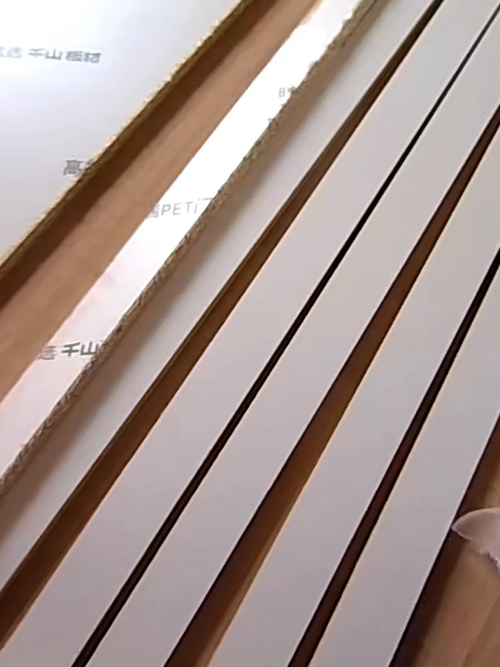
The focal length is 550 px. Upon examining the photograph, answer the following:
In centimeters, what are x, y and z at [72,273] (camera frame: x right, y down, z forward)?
(-18.6, -6.5, 59.7)

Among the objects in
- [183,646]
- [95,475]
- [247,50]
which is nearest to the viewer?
[183,646]

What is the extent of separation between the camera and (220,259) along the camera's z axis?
1.838 ft

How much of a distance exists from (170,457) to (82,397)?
0.331ft

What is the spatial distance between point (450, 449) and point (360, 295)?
17.0 cm

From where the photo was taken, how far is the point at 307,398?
517 mm

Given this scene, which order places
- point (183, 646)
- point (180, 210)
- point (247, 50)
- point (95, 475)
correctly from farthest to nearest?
1. point (247, 50)
2. point (180, 210)
3. point (95, 475)
4. point (183, 646)

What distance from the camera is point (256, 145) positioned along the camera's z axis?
0.58m

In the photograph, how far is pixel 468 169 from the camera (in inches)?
22.39

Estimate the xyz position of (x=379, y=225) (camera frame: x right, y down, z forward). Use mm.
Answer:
(138, -113, 559)

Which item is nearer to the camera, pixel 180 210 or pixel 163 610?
pixel 163 610

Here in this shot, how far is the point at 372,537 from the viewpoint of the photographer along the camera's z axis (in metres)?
0.49

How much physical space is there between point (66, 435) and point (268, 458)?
19.2 cm

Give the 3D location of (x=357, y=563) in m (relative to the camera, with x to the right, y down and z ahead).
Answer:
(0.099, 0.205, 0.485)

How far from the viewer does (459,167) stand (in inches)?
22.38

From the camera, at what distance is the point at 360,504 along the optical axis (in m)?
0.49

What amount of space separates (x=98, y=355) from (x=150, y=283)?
85 mm

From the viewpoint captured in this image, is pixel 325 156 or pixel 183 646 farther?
pixel 325 156

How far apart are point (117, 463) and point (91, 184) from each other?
301mm

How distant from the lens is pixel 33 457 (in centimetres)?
51.7

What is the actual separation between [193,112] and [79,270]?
0.23 m

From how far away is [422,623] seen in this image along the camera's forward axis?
1.562 feet

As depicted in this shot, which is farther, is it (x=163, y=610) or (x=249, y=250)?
(x=249, y=250)
